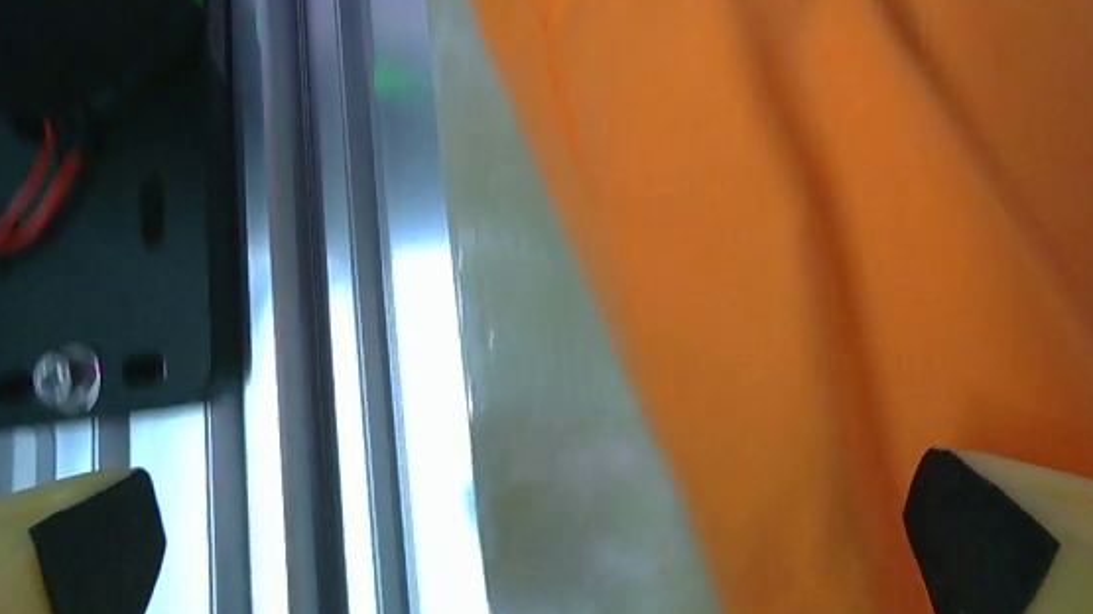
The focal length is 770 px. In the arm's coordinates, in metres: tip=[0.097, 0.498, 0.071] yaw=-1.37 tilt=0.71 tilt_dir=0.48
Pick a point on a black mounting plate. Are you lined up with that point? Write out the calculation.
Black mounting plate: at (103, 276)
Going straight down, the gripper lands at: (605, 457)
Offset right in the image ≈ -0.113 m
Offset up in the image ≈ 0.040 m
Image right, in the arm's axes = (cos(yaw), sin(yaw)) = (cos(-1.37), sin(-1.37)) = (0.199, -0.980)
Image up, in the arm's axes = (-sin(yaw), cos(yaw)) = (0.980, 0.199)
Move = offset right × image right + offset up × image up = -0.113 × (0.199, -0.980) + 0.040 × (0.980, 0.199) = (0.017, 0.119) m
Target = tip + move = (0.097, 0.498) + (0.017, 0.119) = (0.114, 0.617) m
Distance to move = √(0.017² + 0.119²) = 0.120 m
Lined up (within 0.02 m)? 0.120 ≥ 0.02, so no
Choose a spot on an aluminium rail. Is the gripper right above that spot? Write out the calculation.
Aluminium rail: at (339, 217)
Going straight down, the gripper lands at: (605, 457)
Offset right in the image ≈ -0.058 m
Offset up in the image ≈ 0.052 m
Image right, in the arm's axes = (cos(yaw), sin(yaw)) = (cos(-1.37), sin(-1.37)) = (0.199, -0.980)
Image up, in the arm's axes = (-sin(yaw), cos(yaw)) = (0.980, 0.199)
Move = offset right × image right + offset up × image up = -0.058 × (0.199, -0.980) + 0.052 × (0.980, 0.199) = (0.039, 0.067) m
Target = tip + move = (0.097, 0.498) + (0.039, 0.067) = (0.136, 0.565) m
Distance to move = √(0.039² + 0.067²) = 0.078 m
Lined up (within 0.02 m)? 0.078 ≥ 0.02, so no
